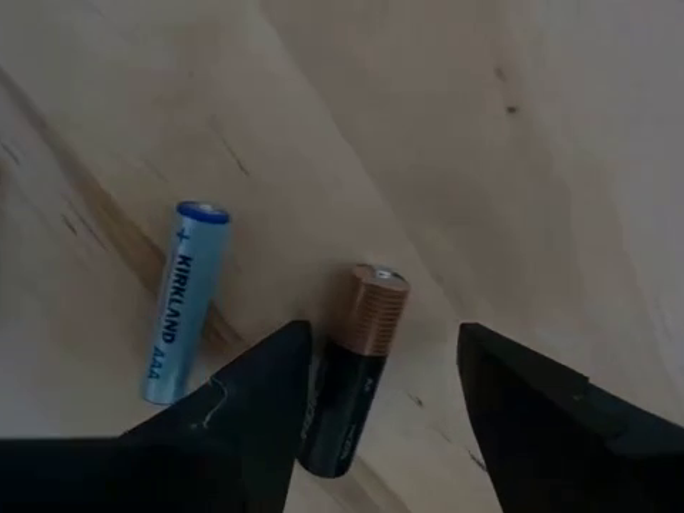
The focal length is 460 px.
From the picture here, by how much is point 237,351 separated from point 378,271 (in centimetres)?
3.5

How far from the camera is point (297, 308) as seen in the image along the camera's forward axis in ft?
0.33

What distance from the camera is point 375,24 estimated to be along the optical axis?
0.285ft

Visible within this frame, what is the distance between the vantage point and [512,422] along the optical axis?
0.08m

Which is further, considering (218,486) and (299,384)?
(299,384)

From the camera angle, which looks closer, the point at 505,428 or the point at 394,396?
the point at 505,428

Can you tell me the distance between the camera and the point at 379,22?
0.09m

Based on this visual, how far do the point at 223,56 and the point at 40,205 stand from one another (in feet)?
0.14

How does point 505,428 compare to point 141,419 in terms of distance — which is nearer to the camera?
point 505,428

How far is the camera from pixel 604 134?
0.330ft

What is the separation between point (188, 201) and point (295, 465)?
68mm

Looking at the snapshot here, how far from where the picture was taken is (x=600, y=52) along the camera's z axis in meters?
0.10

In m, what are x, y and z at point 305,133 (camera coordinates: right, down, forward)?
(-0.007, -0.024, 0.091)

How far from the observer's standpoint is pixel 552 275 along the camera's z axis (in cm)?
10.9

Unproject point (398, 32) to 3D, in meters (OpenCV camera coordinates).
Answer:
(0.011, -0.042, 0.088)

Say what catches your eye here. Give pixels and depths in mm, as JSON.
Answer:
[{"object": "slim blue battery", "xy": [178, 301], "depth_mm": 90}, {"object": "copper-topped battery", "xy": [355, 372], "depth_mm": 96}]

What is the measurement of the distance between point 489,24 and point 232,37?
0.05 meters

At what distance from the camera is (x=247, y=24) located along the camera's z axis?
0.273 feet
